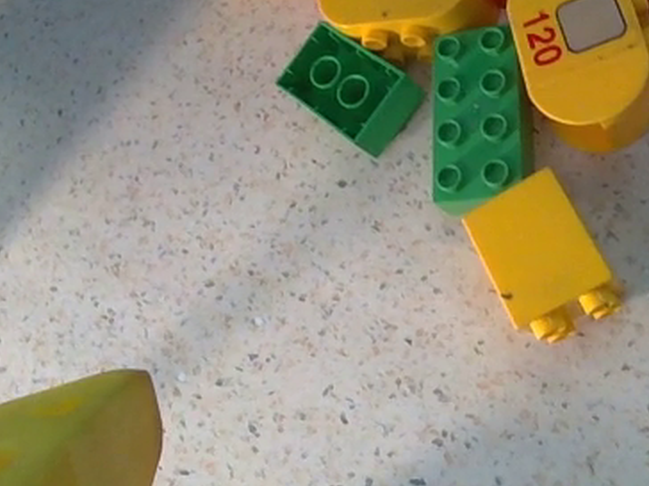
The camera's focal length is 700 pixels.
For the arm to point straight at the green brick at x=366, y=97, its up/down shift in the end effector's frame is 1.0 inches down.
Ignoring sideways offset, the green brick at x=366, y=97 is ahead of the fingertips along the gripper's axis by 6.7 inches.
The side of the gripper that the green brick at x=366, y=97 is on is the left.
